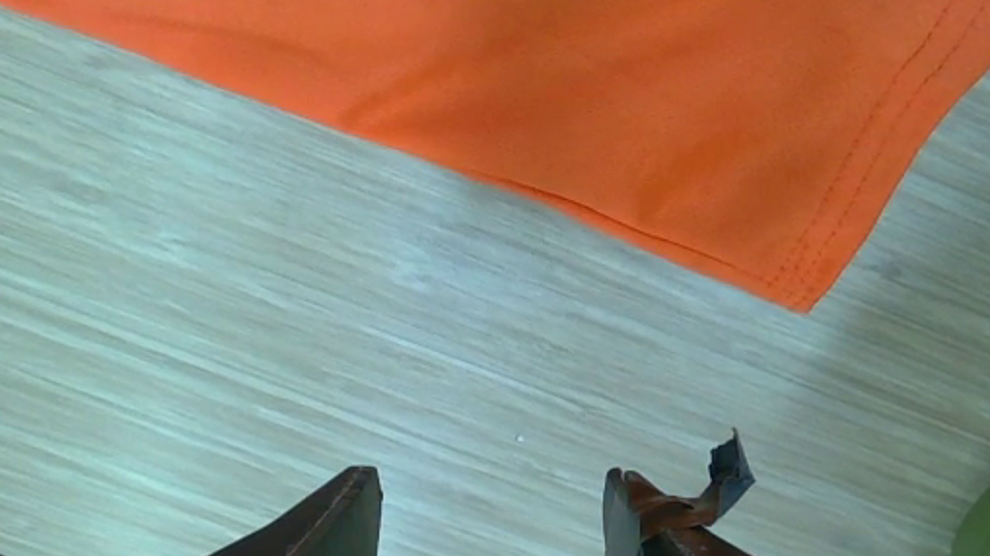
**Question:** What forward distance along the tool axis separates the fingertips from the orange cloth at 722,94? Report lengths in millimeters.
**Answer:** 100 millimeters

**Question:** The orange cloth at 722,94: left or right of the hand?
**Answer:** right

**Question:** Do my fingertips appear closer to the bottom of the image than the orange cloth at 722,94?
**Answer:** yes

